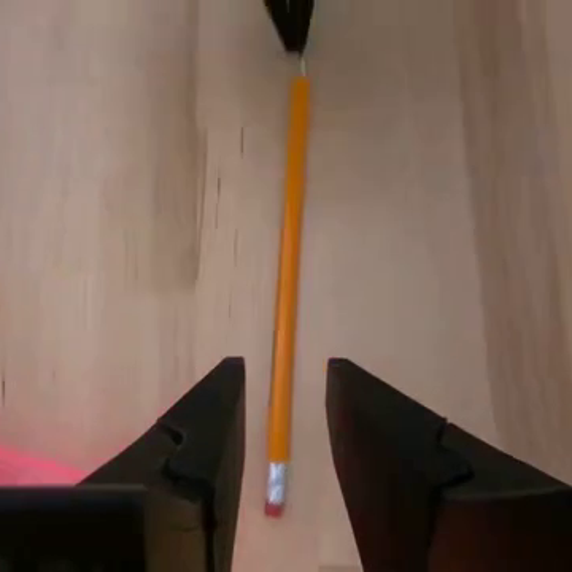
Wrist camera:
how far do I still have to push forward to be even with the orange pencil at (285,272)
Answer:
10.1 centimetres.
